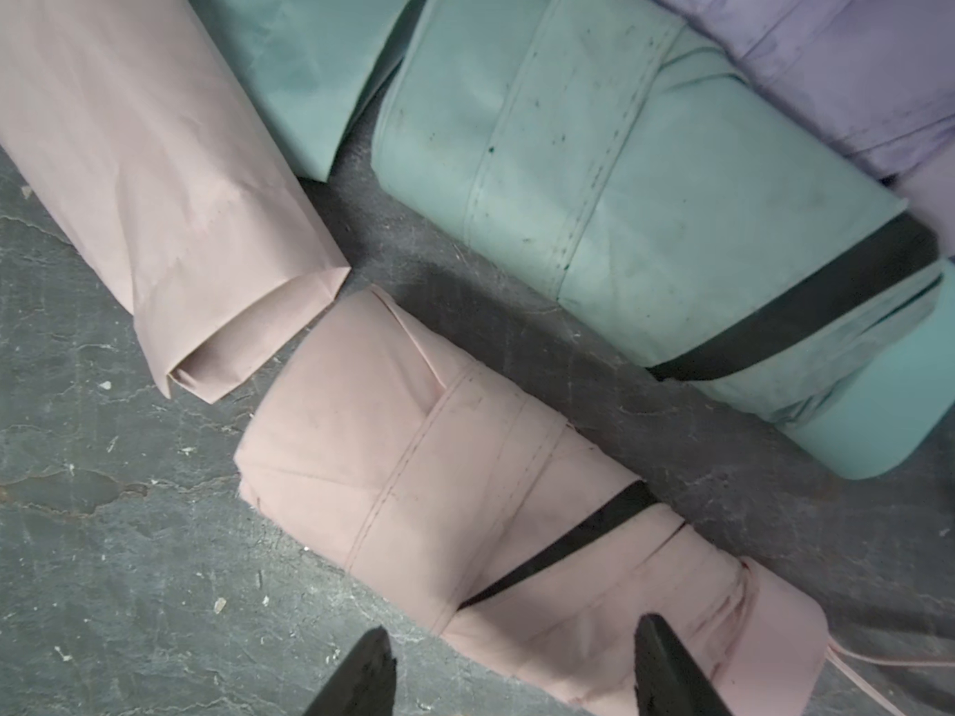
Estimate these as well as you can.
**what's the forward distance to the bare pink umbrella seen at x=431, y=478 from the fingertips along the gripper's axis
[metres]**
Approximately 0.034 metres.

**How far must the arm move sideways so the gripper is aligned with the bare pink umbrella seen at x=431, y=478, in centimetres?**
2.0 centimetres left.

